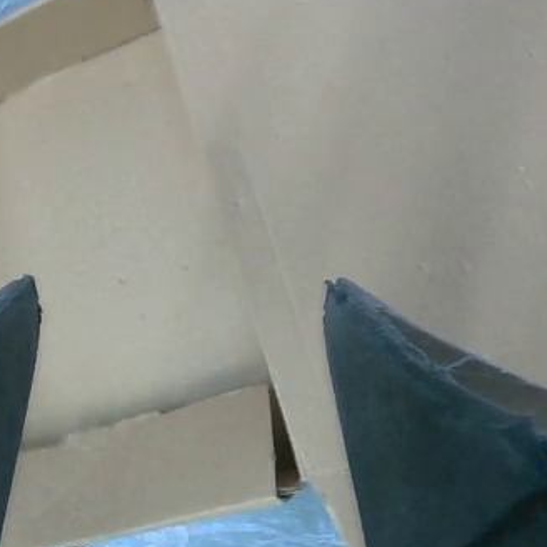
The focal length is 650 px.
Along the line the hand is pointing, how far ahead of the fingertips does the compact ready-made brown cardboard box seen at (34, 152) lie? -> roughly 20.3 centimetres
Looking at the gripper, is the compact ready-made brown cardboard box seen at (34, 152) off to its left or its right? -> left
